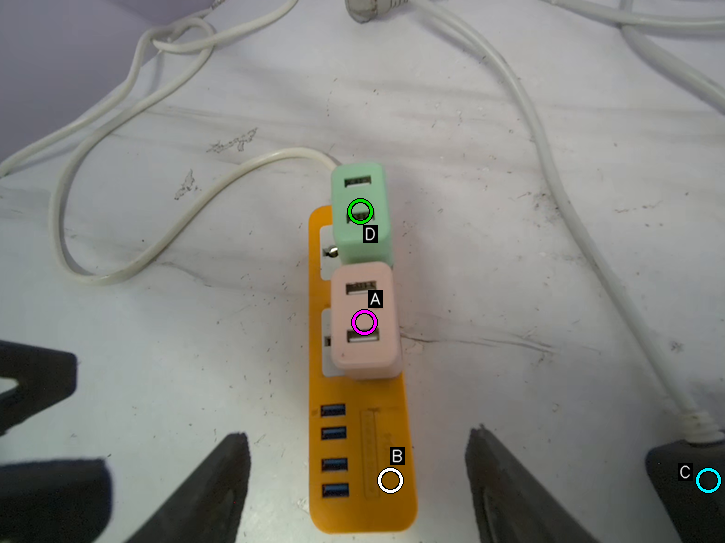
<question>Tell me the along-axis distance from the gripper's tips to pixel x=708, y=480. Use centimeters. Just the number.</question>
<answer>1.2</answer>
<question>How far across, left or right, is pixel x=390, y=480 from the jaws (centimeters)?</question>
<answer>1.8 right</answer>
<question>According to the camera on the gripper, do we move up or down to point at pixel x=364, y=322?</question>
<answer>up</answer>
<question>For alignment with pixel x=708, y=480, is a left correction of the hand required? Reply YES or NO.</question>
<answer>NO</answer>
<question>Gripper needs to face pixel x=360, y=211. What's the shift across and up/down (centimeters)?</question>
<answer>0.5 right, 4.6 up</answer>
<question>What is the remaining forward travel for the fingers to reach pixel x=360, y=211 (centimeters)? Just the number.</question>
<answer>7.3</answer>
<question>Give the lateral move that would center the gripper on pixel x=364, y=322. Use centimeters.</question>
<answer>0.6 right</answer>
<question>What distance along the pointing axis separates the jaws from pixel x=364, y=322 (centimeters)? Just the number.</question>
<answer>3.7</answer>
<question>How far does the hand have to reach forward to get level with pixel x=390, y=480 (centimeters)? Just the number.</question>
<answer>2.3</answer>
